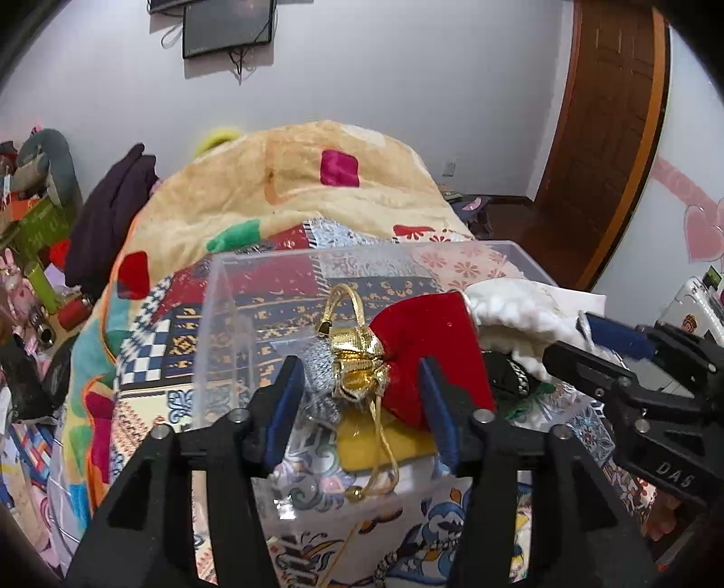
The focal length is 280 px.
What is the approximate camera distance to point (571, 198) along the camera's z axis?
57.08 inches

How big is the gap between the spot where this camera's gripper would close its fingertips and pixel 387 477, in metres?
0.078

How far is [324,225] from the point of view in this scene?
0.375 meters

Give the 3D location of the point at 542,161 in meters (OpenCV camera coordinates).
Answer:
(1.361, -0.990, 1.616)

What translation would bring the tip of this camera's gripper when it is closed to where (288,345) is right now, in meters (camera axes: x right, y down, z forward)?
(-0.057, 0.006, 0.075)

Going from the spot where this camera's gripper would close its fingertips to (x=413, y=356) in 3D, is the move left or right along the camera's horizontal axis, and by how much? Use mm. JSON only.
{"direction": "right", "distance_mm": 24}

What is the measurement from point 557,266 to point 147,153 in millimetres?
2287

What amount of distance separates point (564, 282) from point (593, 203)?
633 mm

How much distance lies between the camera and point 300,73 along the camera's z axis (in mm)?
935

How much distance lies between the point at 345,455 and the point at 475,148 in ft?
5.945

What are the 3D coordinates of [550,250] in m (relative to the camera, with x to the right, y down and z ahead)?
(1.194, -0.264, 1.471)

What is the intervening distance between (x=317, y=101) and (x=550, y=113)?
164.9 cm

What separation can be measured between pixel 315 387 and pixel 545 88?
2215mm

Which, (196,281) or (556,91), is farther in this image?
(556,91)

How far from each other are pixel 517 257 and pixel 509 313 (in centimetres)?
11.3

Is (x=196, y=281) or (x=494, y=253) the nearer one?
(x=494, y=253)

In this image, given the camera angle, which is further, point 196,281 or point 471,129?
point 471,129

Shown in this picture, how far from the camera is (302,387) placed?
11.4 centimetres

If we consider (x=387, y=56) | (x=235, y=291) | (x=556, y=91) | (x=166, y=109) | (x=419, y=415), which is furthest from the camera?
(x=556, y=91)

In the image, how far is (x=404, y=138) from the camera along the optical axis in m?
1.320

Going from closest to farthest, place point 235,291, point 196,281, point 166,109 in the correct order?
1. point 235,291
2. point 196,281
3. point 166,109

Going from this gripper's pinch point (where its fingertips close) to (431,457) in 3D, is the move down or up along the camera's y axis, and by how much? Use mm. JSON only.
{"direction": "down", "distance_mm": 71}

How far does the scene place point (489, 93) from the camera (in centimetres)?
120.6

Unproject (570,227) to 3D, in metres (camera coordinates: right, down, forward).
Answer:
(1.458, -0.455, 1.512)

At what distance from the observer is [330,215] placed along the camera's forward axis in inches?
17.01

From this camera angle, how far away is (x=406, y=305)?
14.3cm

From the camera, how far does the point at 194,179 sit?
0.474 m
